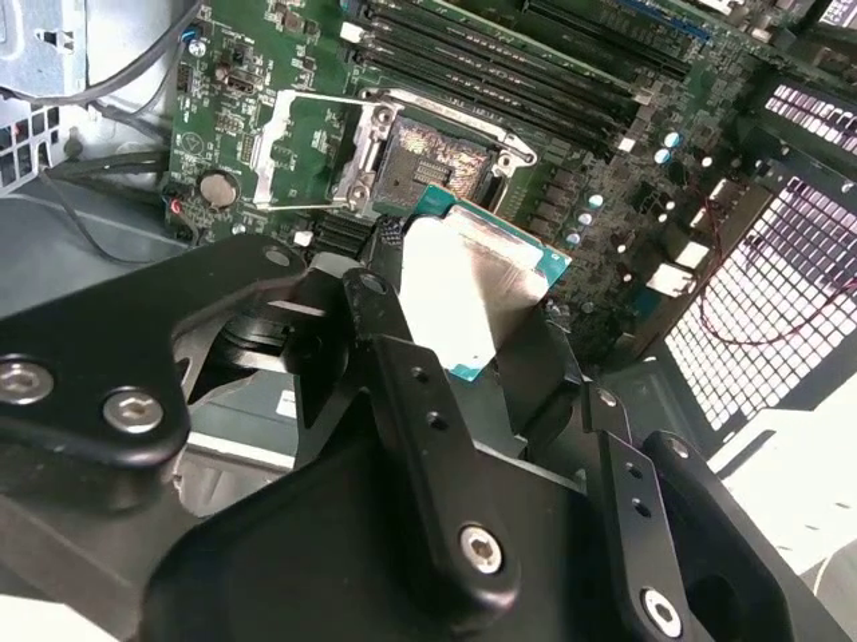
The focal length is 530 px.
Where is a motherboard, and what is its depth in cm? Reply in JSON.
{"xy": [576, 117], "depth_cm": 28.0}
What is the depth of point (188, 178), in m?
0.31
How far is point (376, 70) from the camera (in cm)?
27.1
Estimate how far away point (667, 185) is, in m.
0.30
